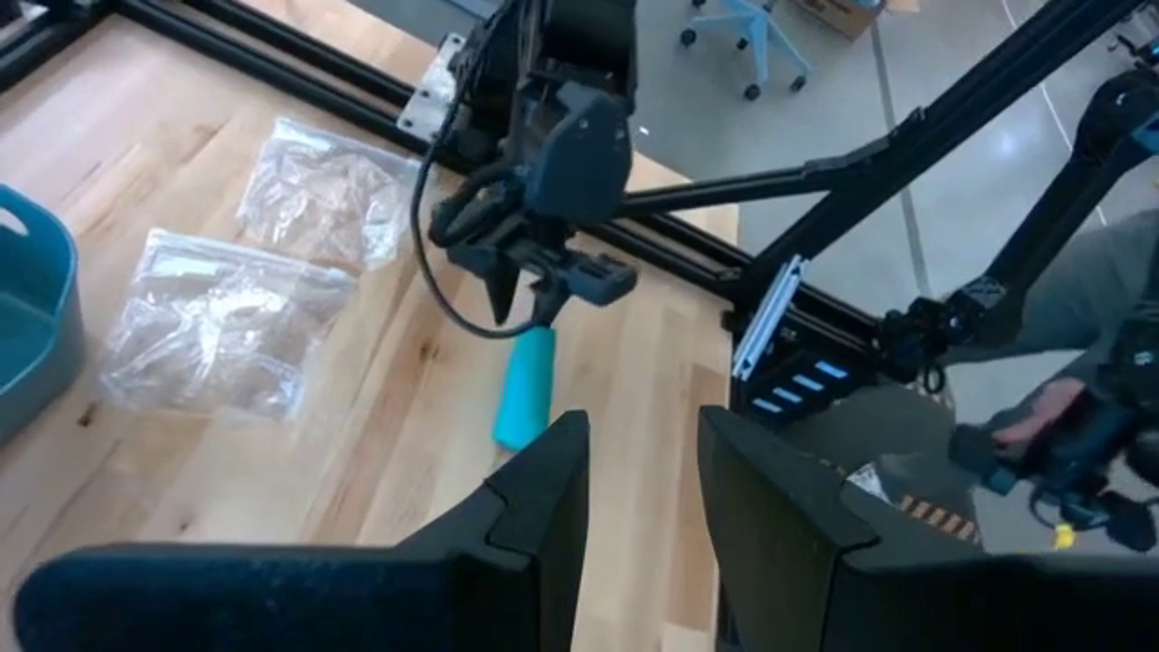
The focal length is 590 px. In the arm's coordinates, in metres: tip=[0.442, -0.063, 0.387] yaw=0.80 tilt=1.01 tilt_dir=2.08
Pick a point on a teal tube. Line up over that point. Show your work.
Teal tube: at (526, 404)
Where the gripper would land: (369, 646)
Gap right in the picture ≈ 0.088 m
Gap up in the picture ≈ 0.185 m
Picture right, in the arm's axes = (cos(yaw), sin(yaw)) = (cos(0.80), sin(0.80)) = (0.697, 0.717)
Picture up, in the arm's axes = (-sin(yaw), cos(yaw)) = (-0.717, 0.697)
Move = gap right × picture right + gap up × picture up = 0.088 × (0.697, 0.717) + 0.185 × (-0.717, 0.697) = (-0.071, 0.192) m
Target = tip + move = (0.442, -0.063) + (-0.071, 0.192) = (0.371, 0.129) m
Length of the move = √((-0.071)² + 0.192²) = 0.205 m
Lined up already (within 0.02 m)? 0.205 ≥ 0.02, so no
